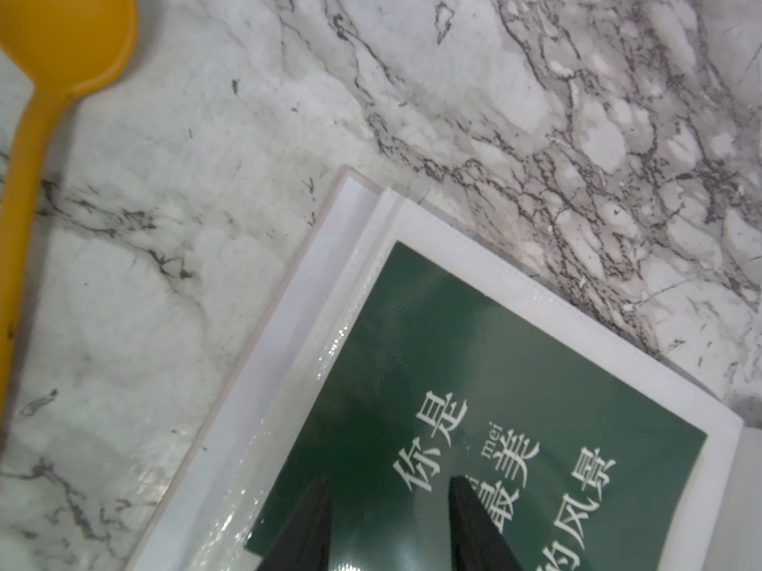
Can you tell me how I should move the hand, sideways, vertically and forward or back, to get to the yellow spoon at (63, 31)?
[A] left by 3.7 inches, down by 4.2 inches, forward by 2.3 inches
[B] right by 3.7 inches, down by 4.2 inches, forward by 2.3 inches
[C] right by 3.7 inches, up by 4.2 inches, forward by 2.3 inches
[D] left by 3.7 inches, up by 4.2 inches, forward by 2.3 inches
D
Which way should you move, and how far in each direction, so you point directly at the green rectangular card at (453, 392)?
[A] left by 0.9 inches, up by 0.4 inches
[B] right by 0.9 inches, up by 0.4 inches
B
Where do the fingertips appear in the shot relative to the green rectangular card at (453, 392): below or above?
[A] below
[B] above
A
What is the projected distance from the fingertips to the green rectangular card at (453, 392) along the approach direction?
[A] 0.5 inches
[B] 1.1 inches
B
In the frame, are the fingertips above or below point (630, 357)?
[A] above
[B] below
B
